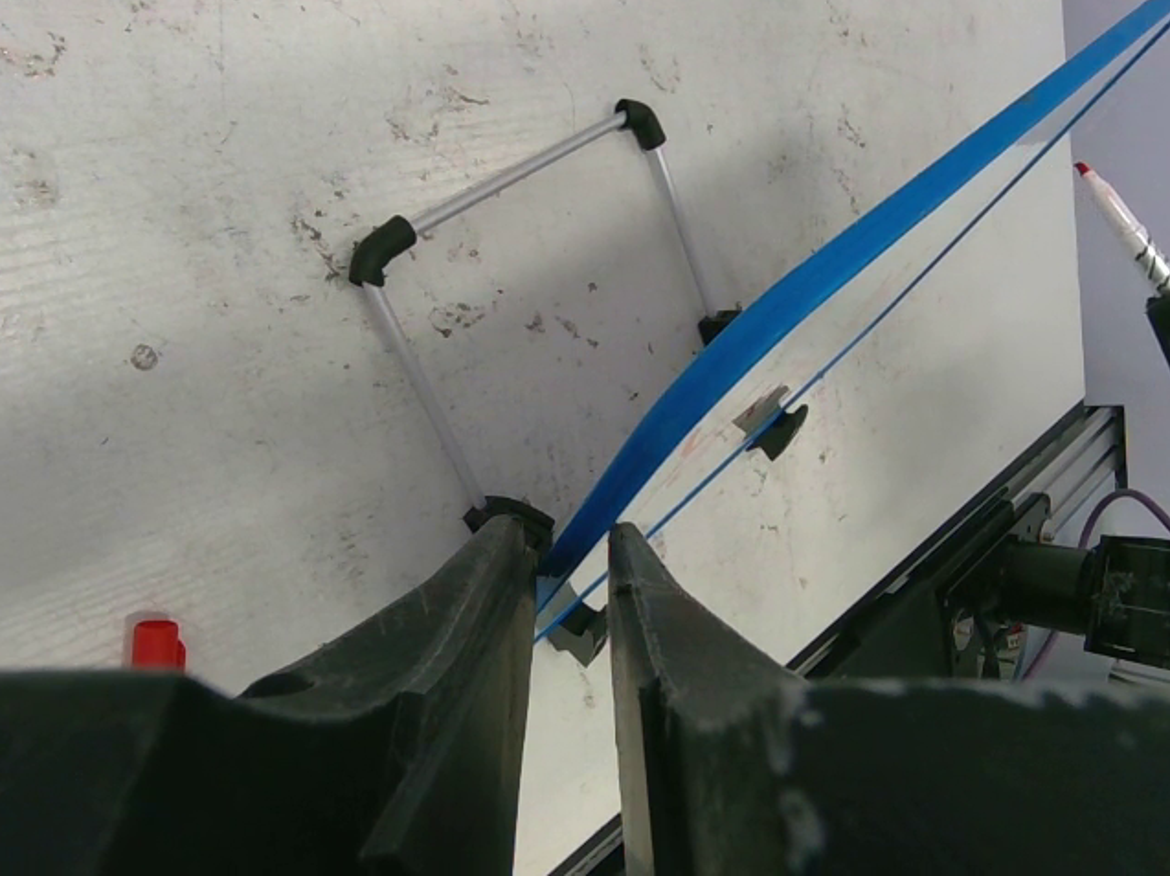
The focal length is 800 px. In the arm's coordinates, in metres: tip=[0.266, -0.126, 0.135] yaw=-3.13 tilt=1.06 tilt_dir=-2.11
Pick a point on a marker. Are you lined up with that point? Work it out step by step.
Marker: pixel (1125, 223)
Spot straight below the gripper: (295, 484)
Gap right in the picture ~ 0.265 m
Gap up in the picture ~ 0.098 m
Picture right, in the arm's axes = (cos(yaw), sin(yaw)) = (cos(-3.13), sin(-3.13)) = (-1.000, -0.012)
Picture up, in the arm's axes = (-sin(yaw), cos(yaw)) = (0.012, -1.000)
Move = gap right * picture right + gap up * picture up = 0.265 * (-1.000, -0.012) + 0.098 * (0.012, -1.000) = (-0.264, -0.101) m
Target = tip + move = (0.266, -0.126) + (-0.264, -0.101) = (0.002, -0.227) m
Length of the move = sqrt((-0.264)**2 + (-0.101)**2) = 0.283 m
Lined up (within 0.02 m)? 0.283 >= 0.02, so no
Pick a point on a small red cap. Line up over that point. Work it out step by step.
Small red cap: pixel (157, 632)
Spot straight below the gripper: (295, 484)
Gap right in the picture ~ -0.040 m
Gap up in the picture ~ -0.039 m
Picture right, in the arm's axes = (cos(yaw), sin(yaw)) = (cos(-3.13), sin(-3.13)) = (-1.000, -0.012)
Picture up, in the arm's axes = (-sin(yaw), cos(yaw)) = (0.012, -1.000)
Move = gap right * picture right + gap up * picture up = -0.040 * (-1.000, -0.012) + (-0.039) * (0.012, -1.000) = (0.040, 0.039) m
Target = tip + move = (0.266, -0.126) + (0.040, 0.039) = (0.306, -0.087) m
Length of the move = sqrt(0.040**2 + 0.039**2) = 0.056 m
Lined up before moving (within 0.02 m)? 0.056 >= 0.02, so no
